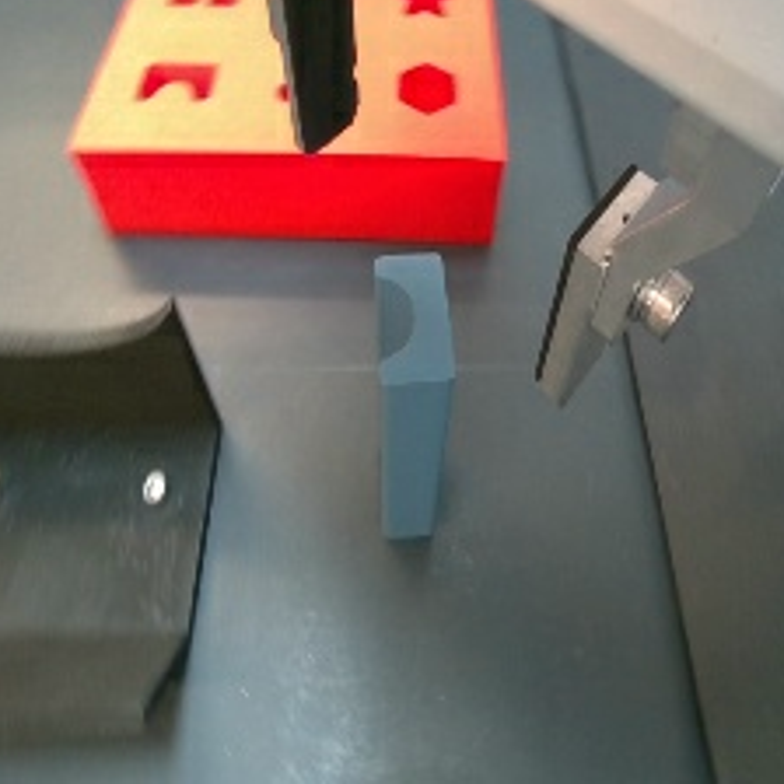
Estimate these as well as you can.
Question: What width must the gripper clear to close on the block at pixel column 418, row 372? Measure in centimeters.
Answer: ~2.1 centimeters

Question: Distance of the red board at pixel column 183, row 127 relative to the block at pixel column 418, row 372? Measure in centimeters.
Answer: ~19.6 centimeters

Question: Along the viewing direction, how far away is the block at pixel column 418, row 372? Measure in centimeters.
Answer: ~16.6 centimeters

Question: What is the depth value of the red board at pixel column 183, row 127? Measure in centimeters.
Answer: ~28.9 centimeters

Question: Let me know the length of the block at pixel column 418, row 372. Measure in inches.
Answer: ~4.0 inches

